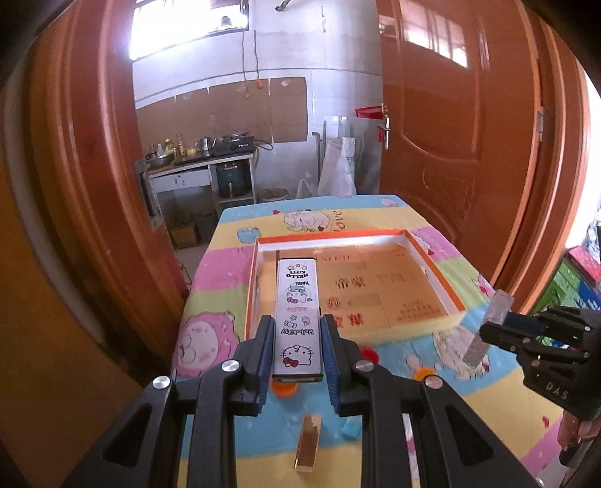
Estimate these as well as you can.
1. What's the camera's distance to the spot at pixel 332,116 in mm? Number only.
1872
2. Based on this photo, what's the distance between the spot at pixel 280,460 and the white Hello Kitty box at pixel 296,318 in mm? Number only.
165
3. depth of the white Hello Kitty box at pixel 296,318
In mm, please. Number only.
121
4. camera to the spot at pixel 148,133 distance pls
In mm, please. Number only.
1640
